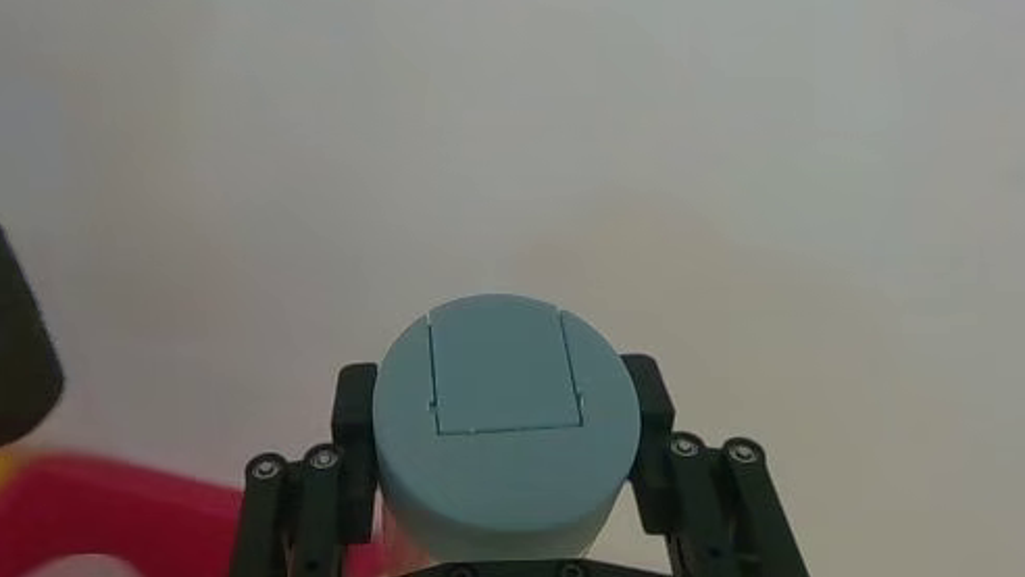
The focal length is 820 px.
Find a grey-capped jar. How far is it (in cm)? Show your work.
Pixel: (503, 440)
Edge pixels: (374, 439), (639, 416)
Size in the image = √((639 − 374)² + (439 − 416)²) = 266 px
True size ≈ 4.9 cm
Distance from the camera = focal length × true size ÷ size in the image = 820 × 4.9 ÷ 266 = 15.1 cm
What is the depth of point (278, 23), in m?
0.294
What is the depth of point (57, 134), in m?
0.337
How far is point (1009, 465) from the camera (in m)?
0.295
